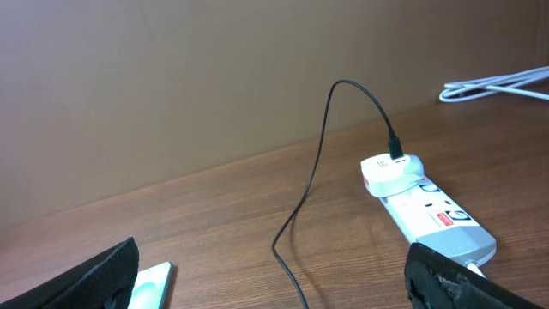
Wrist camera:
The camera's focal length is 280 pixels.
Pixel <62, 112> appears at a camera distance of 61 cm.
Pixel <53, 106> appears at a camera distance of 61 cm.
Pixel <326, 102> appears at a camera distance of 59 cm.
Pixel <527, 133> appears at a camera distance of 40 cm.
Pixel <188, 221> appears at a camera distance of 48 cm.
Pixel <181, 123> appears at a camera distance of 62 cm.
